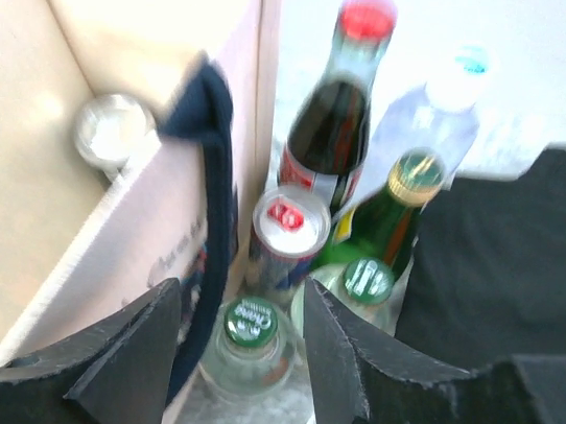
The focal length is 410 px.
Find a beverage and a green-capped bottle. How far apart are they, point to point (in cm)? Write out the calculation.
Beverage: pixel (291, 218), depth ≈ 27.1 cm
Green-capped bottle: pixel (248, 360), depth ≈ 22.8 cm
Offset across the image ≈ 8.6 cm
Depth offset = 27.1 - 22.8 = 4.3 cm
Straight-line distance = √(offset across the image² + depth offset²) = √(8.6² + 4.3²) = 9.6 cm
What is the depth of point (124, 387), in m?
0.090
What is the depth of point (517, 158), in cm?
47.0
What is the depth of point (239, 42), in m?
0.168
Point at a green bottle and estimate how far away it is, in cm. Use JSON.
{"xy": [377, 229], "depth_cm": 27.2}
